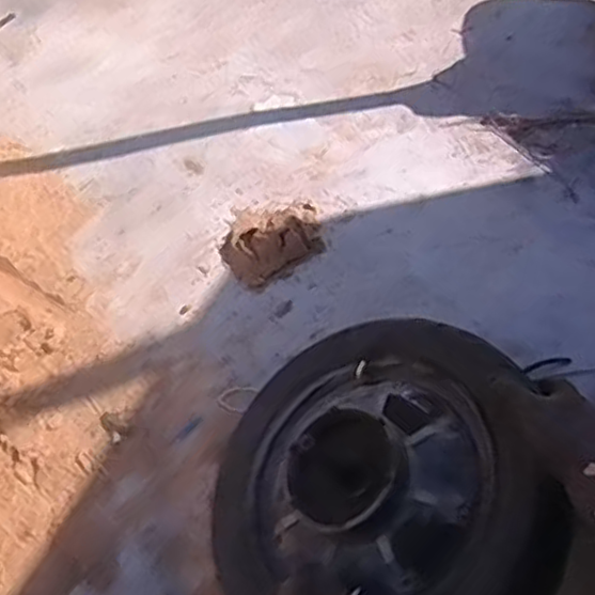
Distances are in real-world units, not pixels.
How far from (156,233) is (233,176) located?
141 mm

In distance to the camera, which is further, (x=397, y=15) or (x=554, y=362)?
(x=397, y=15)

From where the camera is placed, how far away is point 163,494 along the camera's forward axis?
0.876m

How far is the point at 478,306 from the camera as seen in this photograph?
0.947m

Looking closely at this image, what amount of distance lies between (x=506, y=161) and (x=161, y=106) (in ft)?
1.755

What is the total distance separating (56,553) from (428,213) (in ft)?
2.092

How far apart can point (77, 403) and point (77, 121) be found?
45.6cm

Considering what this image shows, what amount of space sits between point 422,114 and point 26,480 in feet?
2.516

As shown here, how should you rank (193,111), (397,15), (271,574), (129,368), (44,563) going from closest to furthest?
(271,574)
(44,563)
(129,368)
(193,111)
(397,15)

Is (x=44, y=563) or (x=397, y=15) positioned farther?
(x=397, y=15)

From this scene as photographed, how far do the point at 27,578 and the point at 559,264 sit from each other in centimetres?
75.4

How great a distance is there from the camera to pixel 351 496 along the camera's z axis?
2.278ft

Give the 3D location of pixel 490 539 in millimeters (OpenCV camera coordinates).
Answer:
(159, 198, 634)

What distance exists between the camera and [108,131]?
1.115 metres

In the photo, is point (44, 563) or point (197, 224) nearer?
point (44, 563)

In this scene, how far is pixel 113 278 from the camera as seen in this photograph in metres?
0.992

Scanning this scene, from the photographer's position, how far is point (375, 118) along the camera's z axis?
1.130m

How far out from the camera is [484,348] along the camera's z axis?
74.3cm

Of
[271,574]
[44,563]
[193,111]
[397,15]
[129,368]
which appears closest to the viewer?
[271,574]

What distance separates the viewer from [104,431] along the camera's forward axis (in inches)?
35.73

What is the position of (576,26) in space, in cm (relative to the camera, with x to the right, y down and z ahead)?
(47.5, -46.5, 125.0)

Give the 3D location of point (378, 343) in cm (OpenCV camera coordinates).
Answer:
(8.4, 4.6, 78.3)

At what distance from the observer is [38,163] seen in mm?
1081
